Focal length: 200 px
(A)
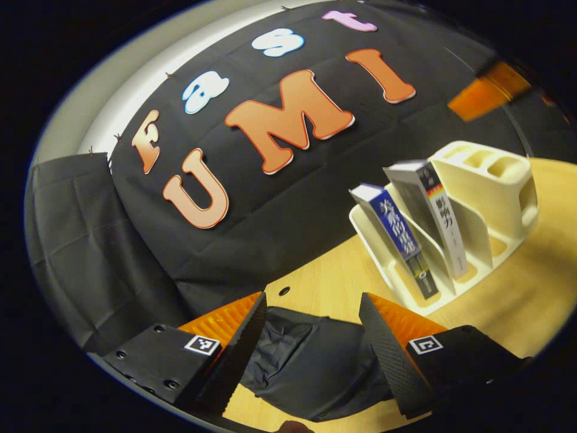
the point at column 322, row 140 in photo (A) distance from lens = 59.3 centimeters
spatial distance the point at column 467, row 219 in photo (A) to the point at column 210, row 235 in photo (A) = 86.8 centimeters
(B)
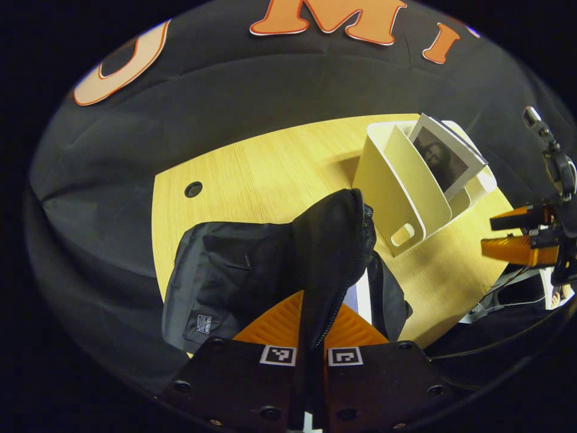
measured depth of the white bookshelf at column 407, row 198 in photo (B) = 25.5 centimeters
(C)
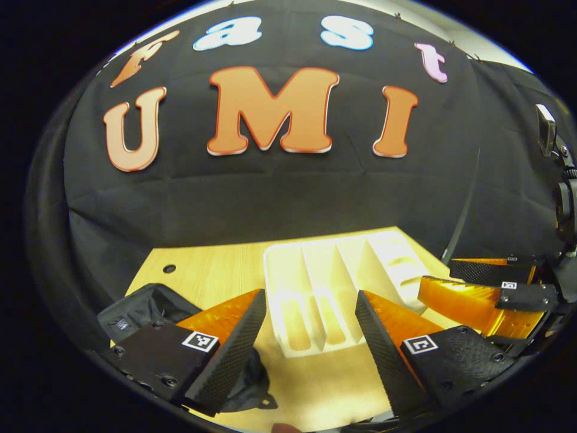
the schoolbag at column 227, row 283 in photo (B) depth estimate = 30.6 centimeters
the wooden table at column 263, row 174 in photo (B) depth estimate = 48.3 centimeters
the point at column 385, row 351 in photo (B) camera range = 5.6 centimeters
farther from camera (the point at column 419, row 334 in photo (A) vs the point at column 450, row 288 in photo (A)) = The point at column 450, row 288 in photo (A)
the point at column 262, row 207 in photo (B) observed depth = 43.4 centimeters
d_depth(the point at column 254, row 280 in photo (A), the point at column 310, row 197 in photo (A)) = 18.3 centimeters
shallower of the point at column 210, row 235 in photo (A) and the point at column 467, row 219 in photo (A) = The point at column 467, row 219 in photo (A)
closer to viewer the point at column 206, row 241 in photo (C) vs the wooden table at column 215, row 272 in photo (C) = The wooden table at column 215, row 272 in photo (C)
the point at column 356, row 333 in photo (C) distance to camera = 32.8 centimeters
